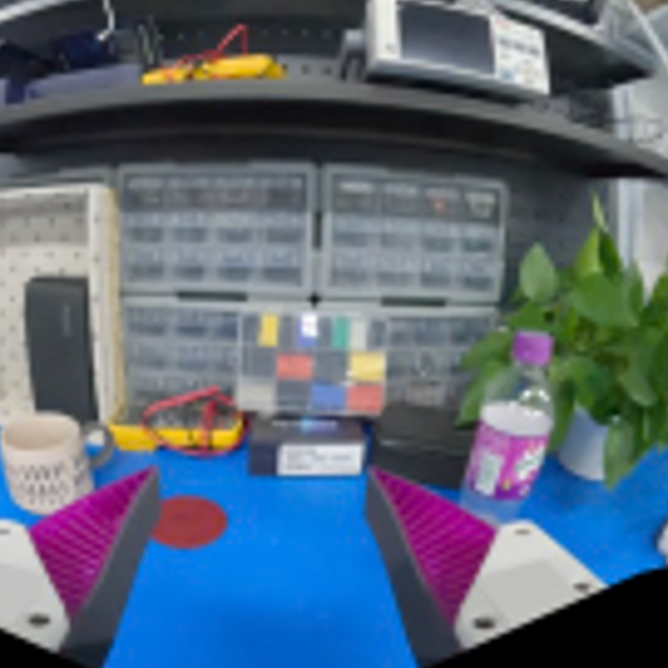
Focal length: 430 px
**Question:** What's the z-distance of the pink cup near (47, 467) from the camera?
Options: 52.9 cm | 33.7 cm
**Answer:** 33.7 cm

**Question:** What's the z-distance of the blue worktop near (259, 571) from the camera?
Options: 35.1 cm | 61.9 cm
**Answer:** 35.1 cm

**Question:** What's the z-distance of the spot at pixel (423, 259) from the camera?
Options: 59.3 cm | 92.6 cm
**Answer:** 59.3 cm

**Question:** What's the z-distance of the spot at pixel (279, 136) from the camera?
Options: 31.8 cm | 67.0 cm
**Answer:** 67.0 cm

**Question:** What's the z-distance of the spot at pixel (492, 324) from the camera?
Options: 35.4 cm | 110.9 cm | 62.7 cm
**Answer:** 62.7 cm

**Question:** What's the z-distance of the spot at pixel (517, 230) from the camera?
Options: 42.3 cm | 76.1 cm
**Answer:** 76.1 cm

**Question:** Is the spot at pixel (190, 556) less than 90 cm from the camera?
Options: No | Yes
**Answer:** Yes

